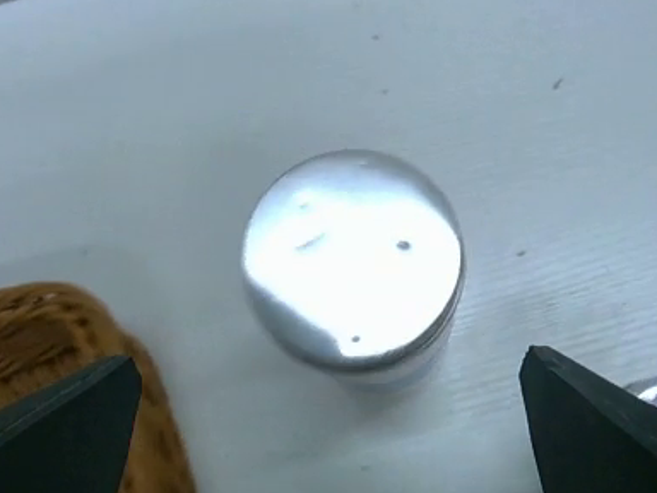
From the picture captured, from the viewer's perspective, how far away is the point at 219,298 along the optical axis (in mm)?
332

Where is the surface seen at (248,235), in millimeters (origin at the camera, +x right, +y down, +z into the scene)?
(-21, -3, 179)

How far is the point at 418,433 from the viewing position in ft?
0.985

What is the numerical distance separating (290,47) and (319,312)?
0.232 m

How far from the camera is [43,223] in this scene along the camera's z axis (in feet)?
1.172

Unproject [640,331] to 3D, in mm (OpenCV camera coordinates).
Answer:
(142, 39, 299)

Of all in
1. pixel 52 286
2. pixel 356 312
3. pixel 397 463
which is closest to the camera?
pixel 356 312

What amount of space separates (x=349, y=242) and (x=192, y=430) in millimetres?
180

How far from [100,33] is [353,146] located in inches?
6.38

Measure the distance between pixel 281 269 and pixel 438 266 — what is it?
0.132 ft

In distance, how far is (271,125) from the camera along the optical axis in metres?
0.354

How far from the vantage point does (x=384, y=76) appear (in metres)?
0.354

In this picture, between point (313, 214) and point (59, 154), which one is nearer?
point (313, 214)

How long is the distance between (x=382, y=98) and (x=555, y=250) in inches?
4.59

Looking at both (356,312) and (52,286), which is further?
(52,286)

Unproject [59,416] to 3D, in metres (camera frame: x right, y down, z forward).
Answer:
(-0.044, 0.028, 0.110)

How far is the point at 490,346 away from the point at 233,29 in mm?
218

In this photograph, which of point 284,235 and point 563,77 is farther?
point 563,77

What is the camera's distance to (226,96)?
36.3 centimetres

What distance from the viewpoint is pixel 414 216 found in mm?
174

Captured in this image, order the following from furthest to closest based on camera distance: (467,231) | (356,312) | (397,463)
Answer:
(467,231)
(397,463)
(356,312)

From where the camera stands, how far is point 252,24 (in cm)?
37.4

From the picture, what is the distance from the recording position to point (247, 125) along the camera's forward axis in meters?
0.356
